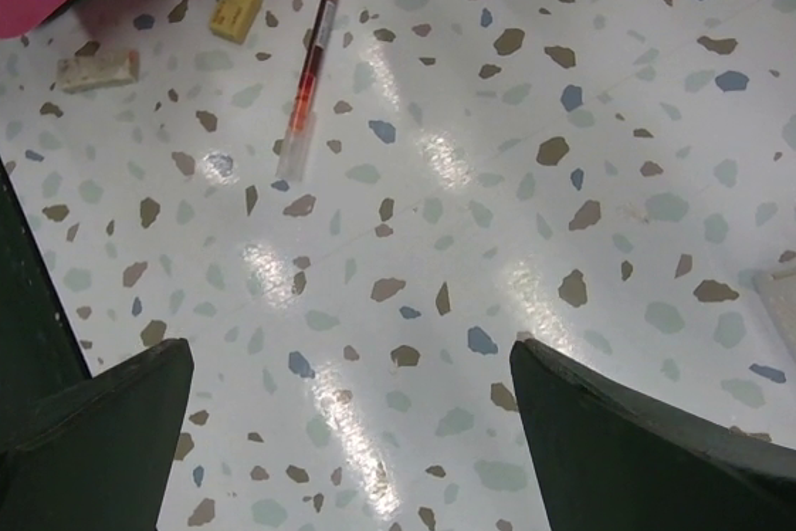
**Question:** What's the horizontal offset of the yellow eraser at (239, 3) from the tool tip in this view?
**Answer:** Left by 0.071 meters

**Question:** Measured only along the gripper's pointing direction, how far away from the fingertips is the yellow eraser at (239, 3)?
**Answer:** 0.276 meters

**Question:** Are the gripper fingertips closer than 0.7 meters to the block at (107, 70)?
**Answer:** Yes

